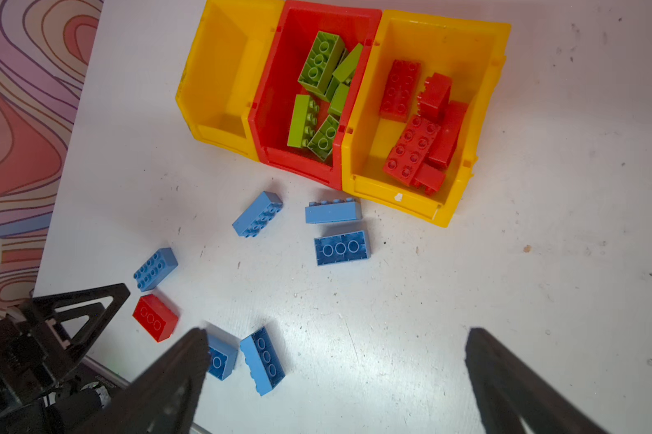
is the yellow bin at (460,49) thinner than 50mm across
no
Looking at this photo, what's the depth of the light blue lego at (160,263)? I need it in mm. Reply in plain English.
I'd say 414mm.
